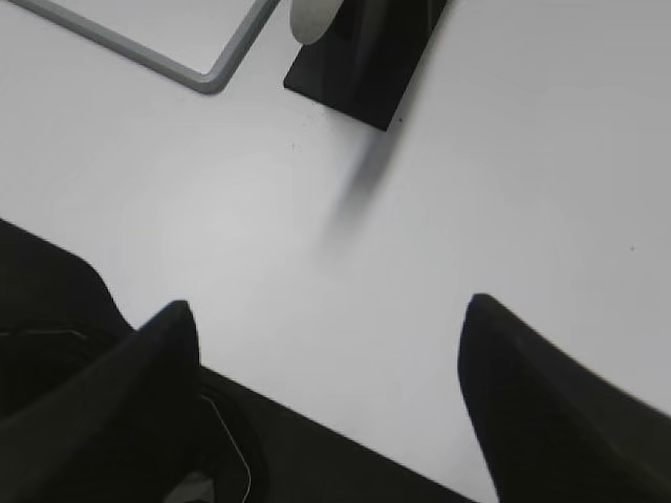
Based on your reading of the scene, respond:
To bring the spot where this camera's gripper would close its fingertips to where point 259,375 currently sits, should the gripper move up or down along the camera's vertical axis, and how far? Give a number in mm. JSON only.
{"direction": "down", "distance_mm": 58}

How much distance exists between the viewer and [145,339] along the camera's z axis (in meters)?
0.096

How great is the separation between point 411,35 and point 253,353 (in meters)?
0.239

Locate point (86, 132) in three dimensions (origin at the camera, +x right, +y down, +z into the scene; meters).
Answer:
(-0.160, -0.064, 0.332)

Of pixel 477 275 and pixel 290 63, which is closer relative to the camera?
pixel 477 275

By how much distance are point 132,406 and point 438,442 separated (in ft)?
0.808

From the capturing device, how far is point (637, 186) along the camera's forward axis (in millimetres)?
346

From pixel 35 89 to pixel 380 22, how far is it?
0.226m

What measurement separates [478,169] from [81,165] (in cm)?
25.5

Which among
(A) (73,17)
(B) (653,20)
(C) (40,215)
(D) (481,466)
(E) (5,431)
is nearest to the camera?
(E) (5,431)

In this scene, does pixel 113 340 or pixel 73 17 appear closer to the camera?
pixel 113 340

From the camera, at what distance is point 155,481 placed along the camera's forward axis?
3.75 inches

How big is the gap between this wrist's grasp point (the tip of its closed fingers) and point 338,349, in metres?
0.189

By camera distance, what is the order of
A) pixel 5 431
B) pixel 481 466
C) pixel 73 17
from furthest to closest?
pixel 73 17 → pixel 481 466 → pixel 5 431

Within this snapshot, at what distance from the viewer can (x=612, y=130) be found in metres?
0.356

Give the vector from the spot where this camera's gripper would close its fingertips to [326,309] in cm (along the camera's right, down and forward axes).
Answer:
(-0.5, 2.2, 19.0)

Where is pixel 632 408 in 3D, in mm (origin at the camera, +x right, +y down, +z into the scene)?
(43, 26, 76)

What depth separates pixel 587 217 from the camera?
1.109 ft

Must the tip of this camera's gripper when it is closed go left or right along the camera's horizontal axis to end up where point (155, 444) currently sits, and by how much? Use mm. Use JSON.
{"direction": "left", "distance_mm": 32}

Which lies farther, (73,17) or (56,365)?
(73,17)

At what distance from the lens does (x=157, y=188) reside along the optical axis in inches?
12.79

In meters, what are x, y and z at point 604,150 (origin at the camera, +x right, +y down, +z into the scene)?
(0.181, -0.055, 0.352)

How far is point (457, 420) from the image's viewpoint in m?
0.298

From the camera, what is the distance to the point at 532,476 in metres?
0.087

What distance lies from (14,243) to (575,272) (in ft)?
1.128

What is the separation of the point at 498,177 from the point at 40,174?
292 mm

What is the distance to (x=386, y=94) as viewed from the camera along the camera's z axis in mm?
348
